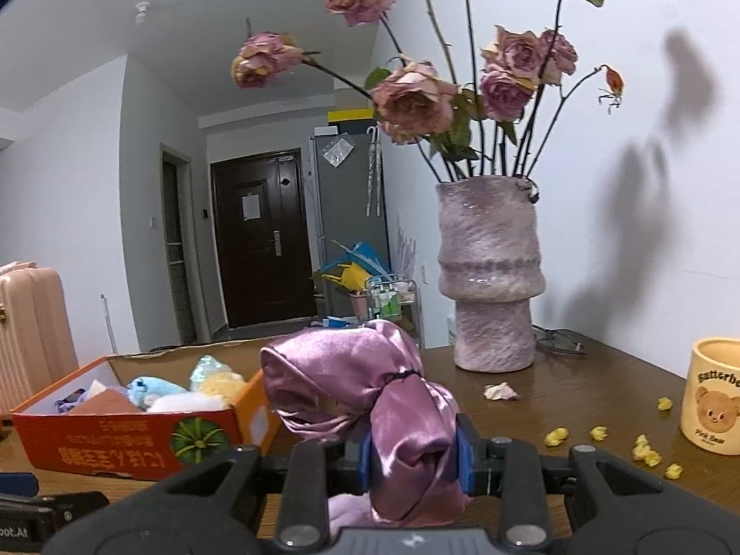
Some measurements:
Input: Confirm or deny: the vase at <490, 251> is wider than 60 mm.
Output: Yes
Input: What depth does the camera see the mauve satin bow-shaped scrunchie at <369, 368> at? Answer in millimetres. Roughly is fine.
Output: 146 mm
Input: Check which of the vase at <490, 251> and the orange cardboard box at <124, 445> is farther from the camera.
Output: The vase
